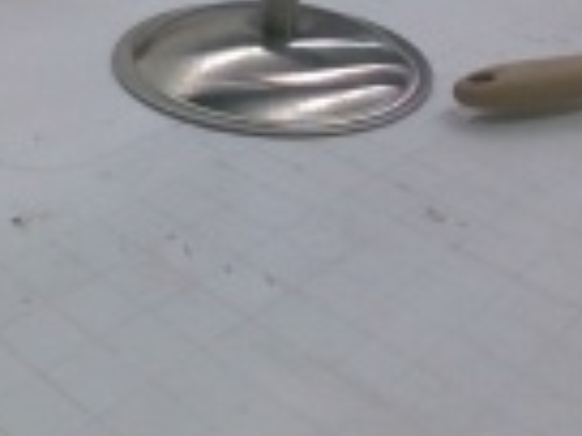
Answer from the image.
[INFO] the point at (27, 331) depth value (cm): 27.0
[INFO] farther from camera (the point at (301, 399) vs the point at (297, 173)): point at (297, 173)
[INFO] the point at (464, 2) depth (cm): 53.9
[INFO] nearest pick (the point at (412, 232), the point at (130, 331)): point at (130, 331)
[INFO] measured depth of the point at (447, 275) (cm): 31.1
